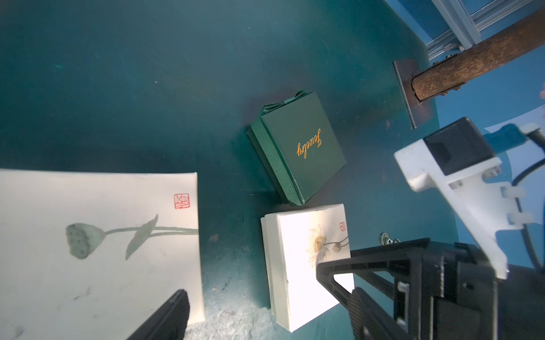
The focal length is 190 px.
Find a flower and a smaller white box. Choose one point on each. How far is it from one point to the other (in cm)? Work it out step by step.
Flower: pixel (316, 249), depth ≈ 16.9 cm
Smaller white box: pixel (305, 236), depth ≈ 16.4 cm
Offset in the image plane ≈ 1.6 cm
Depth offset = 16.9 − 16.4 = 0.5 cm
Total distance = √(offset in the image plane² + depth offset²) = √(1.6² + 0.5²) = 1.7 cm
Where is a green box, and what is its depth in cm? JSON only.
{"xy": [290, 132], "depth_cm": 17.4}
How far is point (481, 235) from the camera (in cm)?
10.2
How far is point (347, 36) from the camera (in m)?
0.315
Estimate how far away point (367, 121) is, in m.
0.313
